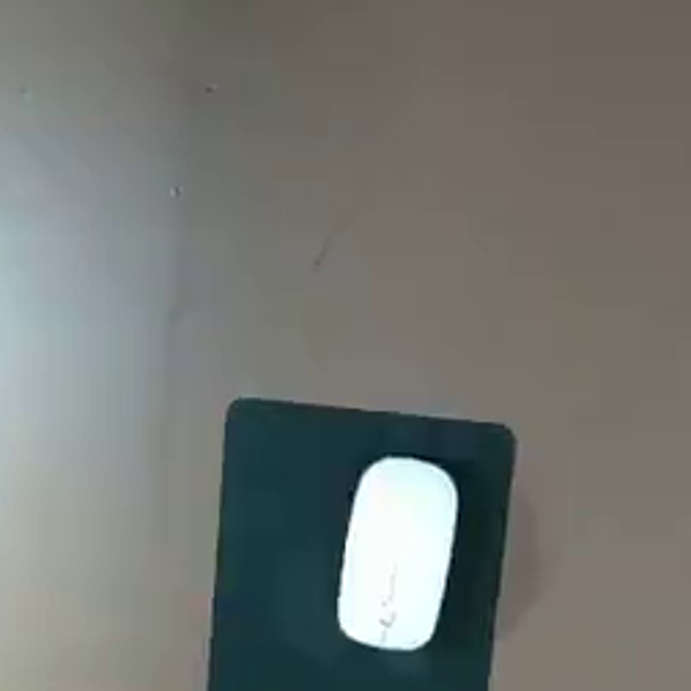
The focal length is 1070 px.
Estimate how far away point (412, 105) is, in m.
0.575
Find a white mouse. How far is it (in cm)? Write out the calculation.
Pixel: (404, 505)
Opposite edges: (382, 648), (413, 459)
Size in pixels = √((413 - 382)² + (648 - 459)²) = 192 px
Physical size ≈ 10.9 cm
Distance from the camera = focal length × physical size / size in pixels = 1070 × 10.9 / 192 = 60.7 cm
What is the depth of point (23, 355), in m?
0.594
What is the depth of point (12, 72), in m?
0.573
